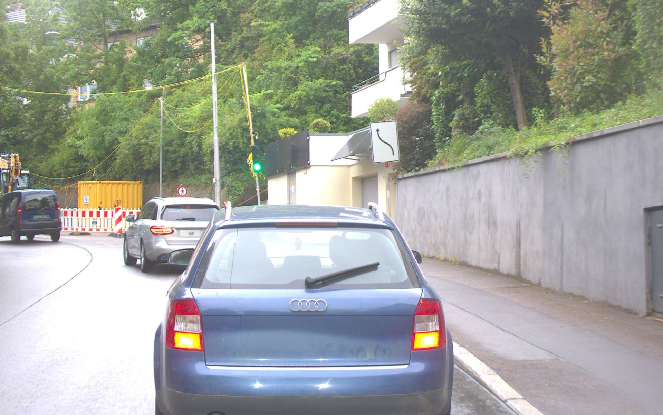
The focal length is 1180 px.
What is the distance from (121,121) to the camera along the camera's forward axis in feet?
193

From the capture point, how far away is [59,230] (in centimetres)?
4072

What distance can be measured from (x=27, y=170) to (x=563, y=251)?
4390 centimetres

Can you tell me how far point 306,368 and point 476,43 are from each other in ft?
54.6

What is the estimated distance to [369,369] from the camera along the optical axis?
19.8 ft

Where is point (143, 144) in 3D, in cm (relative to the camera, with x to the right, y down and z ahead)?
(-876, -275, 5565)

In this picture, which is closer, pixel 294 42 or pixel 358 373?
pixel 358 373

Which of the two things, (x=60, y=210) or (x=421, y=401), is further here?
(x=60, y=210)

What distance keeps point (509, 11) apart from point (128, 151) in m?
38.2

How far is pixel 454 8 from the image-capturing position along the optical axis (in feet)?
70.5

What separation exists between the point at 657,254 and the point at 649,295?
53 cm

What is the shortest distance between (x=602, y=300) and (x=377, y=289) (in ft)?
29.0

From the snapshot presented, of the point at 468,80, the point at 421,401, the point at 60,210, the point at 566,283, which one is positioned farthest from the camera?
the point at 60,210

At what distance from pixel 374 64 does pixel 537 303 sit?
1417 inches

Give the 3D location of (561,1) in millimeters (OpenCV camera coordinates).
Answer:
(4108, -3532, 20878)

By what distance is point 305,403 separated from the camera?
233 inches

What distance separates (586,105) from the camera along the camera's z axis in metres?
17.8

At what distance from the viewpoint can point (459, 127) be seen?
84.6 feet

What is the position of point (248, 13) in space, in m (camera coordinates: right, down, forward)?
(-3.95, -9.22, 58.02)

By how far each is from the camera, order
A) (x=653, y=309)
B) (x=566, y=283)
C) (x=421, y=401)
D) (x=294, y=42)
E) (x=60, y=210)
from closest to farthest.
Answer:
(x=421, y=401)
(x=653, y=309)
(x=566, y=283)
(x=60, y=210)
(x=294, y=42)

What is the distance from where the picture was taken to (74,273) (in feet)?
73.1

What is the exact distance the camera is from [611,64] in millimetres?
17224

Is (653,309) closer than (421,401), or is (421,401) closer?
(421,401)
